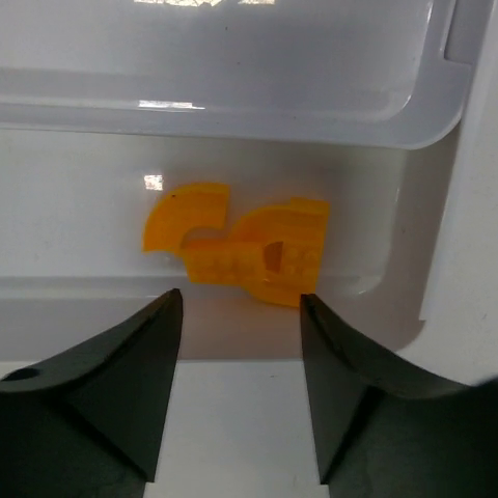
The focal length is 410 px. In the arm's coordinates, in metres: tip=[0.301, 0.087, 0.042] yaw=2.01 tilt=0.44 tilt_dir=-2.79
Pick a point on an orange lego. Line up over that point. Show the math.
Orange lego: pixel (270, 254)
Spot straight below the gripper: (240, 271)
Offset right in the picture ≈ 0.013 m
Offset up in the picture ≈ 0.006 m
Picture right, in the arm's axes = (cos(yaw), sin(yaw)) = (cos(2.01), sin(2.01)) = (-0.425, 0.905)
Picture up, in the arm's axes = (-sin(yaw), cos(yaw)) = (-0.905, -0.425)
Move = offset right × picture right + offset up × picture up = 0.013 × (-0.425, 0.905) + 0.006 × (-0.905, -0.425) = (-0.011, 0.009) m
Target = tip + move = (0.301, 0.087) + (-0.011, 0.009) = (0.290, 0.096) m
Distance to move = √((-0.011)² + 0.009²) = 0.014 m
Lined up before moving (within 0.02 m)? 0.014 < 0.02, so yes
